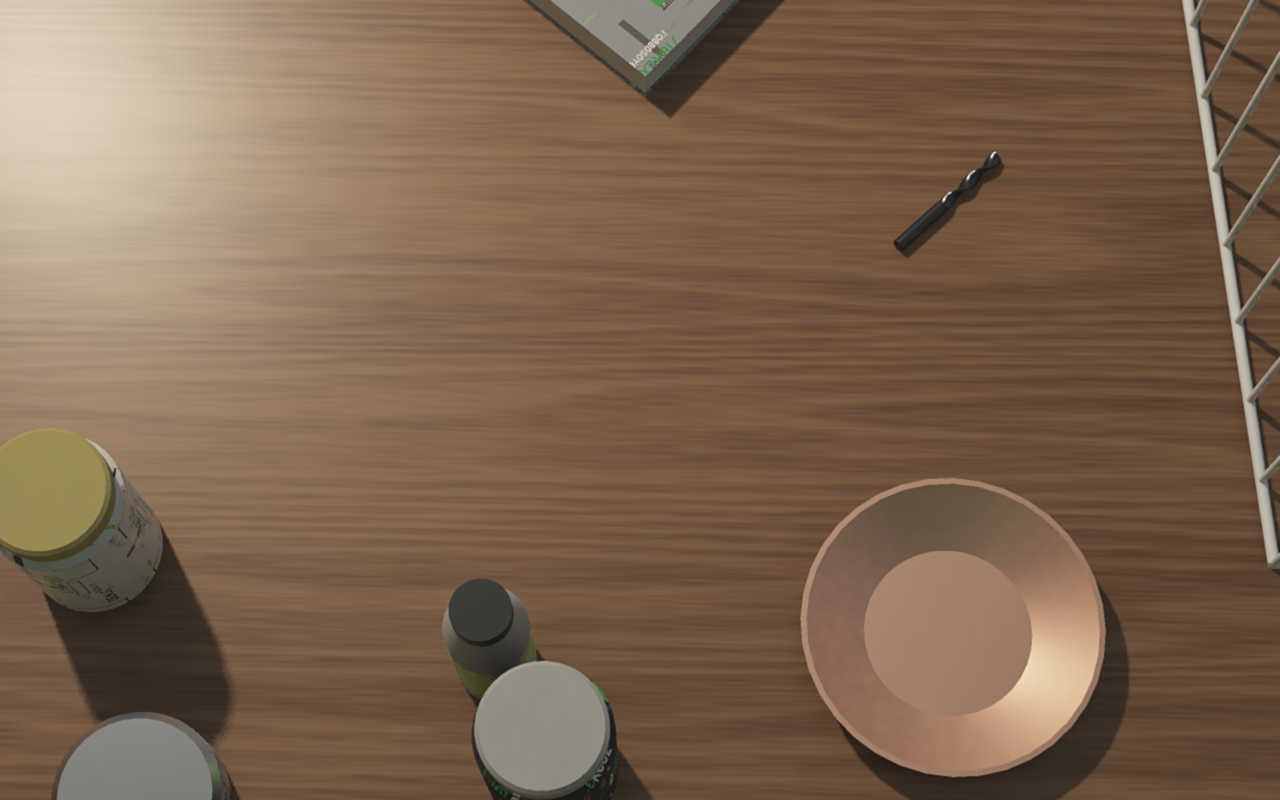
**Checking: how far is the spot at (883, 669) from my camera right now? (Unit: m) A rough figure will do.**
Approximately 1.16 meters.

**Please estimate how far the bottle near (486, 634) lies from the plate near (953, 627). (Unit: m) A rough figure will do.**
Approximately 0.27 meters.

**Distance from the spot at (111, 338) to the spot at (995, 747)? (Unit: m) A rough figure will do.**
Approximately 0.52 meters.

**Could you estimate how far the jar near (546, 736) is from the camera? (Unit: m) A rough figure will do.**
Approximately 1.03 meters.

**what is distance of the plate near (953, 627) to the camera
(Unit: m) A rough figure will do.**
Approximately 1.17 meters.

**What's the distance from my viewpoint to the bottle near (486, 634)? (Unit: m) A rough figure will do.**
Approximately 1.04 meters.

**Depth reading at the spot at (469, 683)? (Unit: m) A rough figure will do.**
Approximately 1.12 meters.

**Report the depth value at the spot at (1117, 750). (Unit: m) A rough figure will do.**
Approximately 1.15 meters.

